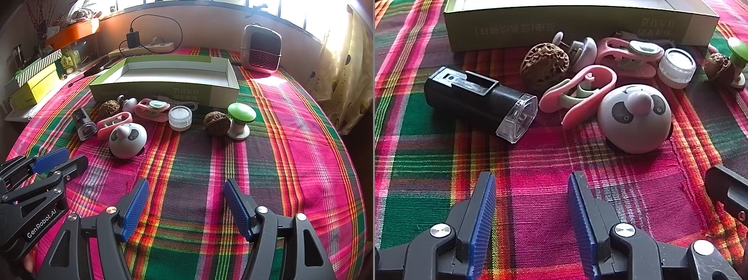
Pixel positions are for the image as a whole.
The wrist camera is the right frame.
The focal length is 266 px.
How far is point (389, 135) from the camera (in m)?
0.149
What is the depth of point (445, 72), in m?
0.157
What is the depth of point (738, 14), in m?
0.286
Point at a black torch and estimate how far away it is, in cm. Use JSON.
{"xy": [479, 102], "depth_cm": 13.9}
